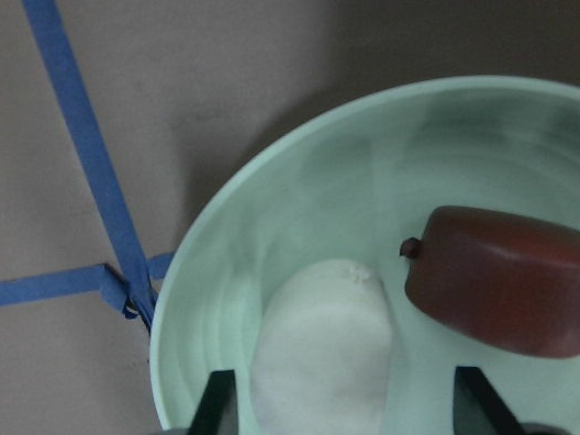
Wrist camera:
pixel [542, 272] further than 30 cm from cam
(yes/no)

No

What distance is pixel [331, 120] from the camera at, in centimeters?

Approx. 13.9 cm

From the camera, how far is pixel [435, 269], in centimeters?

Approx. 15.2 cm

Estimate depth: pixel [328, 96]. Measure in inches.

Approx. 6.4 in

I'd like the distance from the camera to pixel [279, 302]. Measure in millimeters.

Approx. 164 mm

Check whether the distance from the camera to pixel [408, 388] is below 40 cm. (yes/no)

Yes

